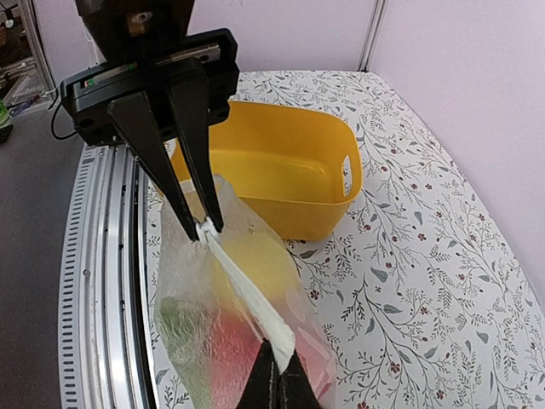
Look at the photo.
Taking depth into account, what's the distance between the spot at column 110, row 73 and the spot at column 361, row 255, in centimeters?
Approximately 42.6 centimeters.
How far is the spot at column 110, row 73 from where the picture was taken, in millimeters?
Approximately 122 millimeters.
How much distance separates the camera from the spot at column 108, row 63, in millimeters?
Approximately 123 millimeters.
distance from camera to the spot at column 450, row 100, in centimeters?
Approximately 60.7 centimeters.
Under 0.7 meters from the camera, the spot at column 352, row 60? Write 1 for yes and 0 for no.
0
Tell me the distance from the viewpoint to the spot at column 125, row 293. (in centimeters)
Approximately 37.3 centimeters.
